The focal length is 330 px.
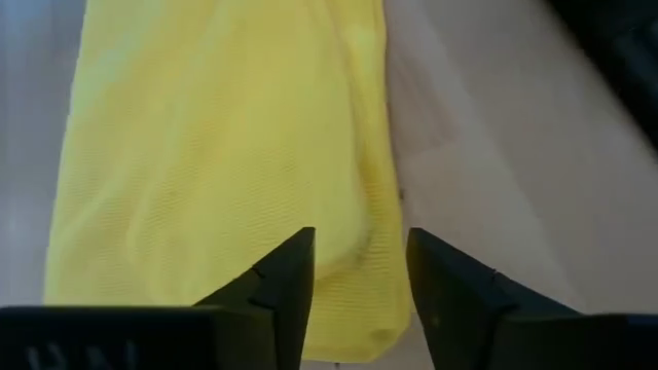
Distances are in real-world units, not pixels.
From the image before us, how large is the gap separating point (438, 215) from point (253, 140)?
0.10 m

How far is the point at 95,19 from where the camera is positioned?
22.4 centimetres

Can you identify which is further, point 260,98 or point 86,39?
point 86,39

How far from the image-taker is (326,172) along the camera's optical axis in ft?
0.52

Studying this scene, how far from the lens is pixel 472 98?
150 millimetres

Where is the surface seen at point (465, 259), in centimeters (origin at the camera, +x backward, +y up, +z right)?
(-8.1, -1.7, 3.3)

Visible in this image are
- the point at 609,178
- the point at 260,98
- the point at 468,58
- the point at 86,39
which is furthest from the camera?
the point at 86,39

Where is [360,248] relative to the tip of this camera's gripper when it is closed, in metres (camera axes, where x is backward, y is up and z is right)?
(-0.034, -0.007, 0.002)

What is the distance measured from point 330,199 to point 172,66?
0.14m

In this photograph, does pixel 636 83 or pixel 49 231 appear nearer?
pixel 636 83

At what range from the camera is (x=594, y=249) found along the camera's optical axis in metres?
0.12

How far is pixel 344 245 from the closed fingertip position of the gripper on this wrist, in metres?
0.04

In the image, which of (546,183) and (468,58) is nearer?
(546,183)

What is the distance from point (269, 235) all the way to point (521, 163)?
0.379 feet

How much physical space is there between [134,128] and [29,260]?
0.10m

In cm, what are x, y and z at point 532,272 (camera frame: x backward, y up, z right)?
(-12.7, -3.2, 7.7)

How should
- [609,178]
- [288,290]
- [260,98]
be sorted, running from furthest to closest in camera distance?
[260,98]
[609,178]
[288,290]

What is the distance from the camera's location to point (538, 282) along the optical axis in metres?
0.13

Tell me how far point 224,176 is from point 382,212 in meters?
0.09

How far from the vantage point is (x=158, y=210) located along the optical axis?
0.18m

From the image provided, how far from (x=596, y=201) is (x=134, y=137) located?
0.770 feet

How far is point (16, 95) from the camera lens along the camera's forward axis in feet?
0.80

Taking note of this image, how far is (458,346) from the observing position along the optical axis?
0.233 ft

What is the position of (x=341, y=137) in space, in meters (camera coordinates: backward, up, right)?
(-0.159, 0.025, 0.005)

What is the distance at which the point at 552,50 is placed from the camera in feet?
0.48

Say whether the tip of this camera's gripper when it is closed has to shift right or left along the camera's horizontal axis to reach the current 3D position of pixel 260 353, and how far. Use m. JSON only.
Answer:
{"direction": "left", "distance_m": 0.021}

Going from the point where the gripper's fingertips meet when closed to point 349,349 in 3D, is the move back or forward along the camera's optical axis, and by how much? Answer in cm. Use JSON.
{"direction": "forward", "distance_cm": 2.8}
